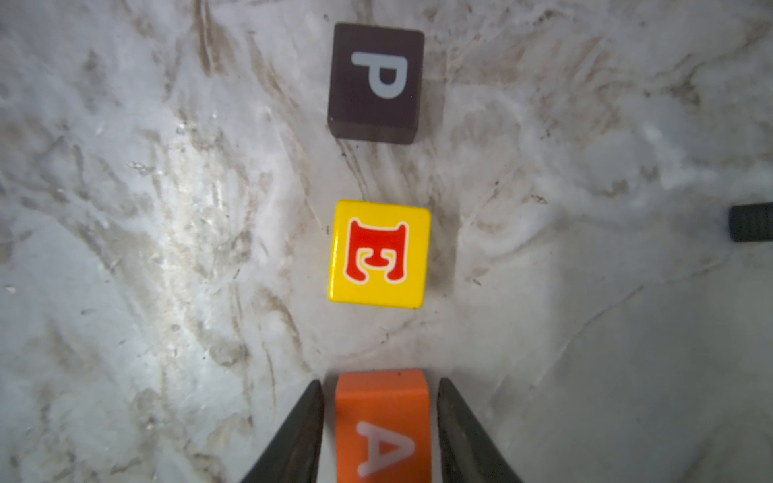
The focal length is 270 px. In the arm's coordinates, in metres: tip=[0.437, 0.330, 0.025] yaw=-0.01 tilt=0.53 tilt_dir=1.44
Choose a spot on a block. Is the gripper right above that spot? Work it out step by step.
Block: at (377, 54)
Going straight down, the gripper lands at: (382, 394)
Error right in the image ≈ -0.004 m
Error up in the image ≈ 0.104 m
Image right, in the arm's axes = (cos(yaw), sin(yaw)) = (cos(-0.01), sin(-0.01)) = (1.000, -0.010)
Image up, in the arm's axes = (-sin(yaw), cos(yaw)) = (0.010, 1.000)
Move = error right × image right + error up × image up = -0.004 × (1.000, -0.010) + 0.104 × (0.010, 1.000) = (-0.003, 0.104) m
Target = tip + move = (0.437, 0.330) + (-0.003, 0.104) = (0.434, 0.434) m
Distance to move = √((-0.003)² + 0.104²) = 0.104 m
Lined up (within 0.02 m)? 0.104 ≥ 0.02, so no
